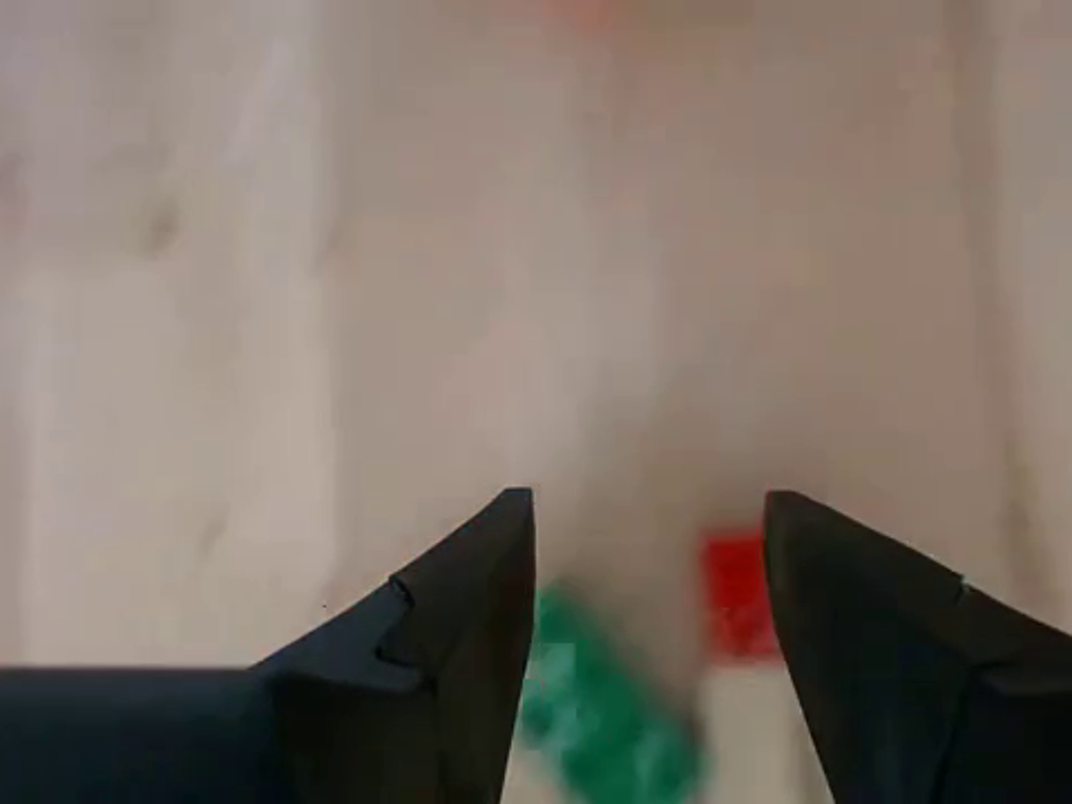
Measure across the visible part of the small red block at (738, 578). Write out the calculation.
Real span ≈ 3.2 cm
Endpoints: (736, 532), (743, 659)
Span in the image = √((743 − 736)² + (659 − 532)²) = 127 px
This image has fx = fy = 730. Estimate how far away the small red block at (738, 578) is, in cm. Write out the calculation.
Depth = focal length × real span ÷ span in the image = 730 × 3.2 ÷ 127 = 18.4 cm
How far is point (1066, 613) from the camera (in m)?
0.196
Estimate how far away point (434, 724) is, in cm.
6.1
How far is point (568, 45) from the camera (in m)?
0.210
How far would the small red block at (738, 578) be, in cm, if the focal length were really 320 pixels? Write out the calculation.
Depth = focal length × real span ÷ span in the image = 320 × 3.2 ÷ 127 = 8.1 cm
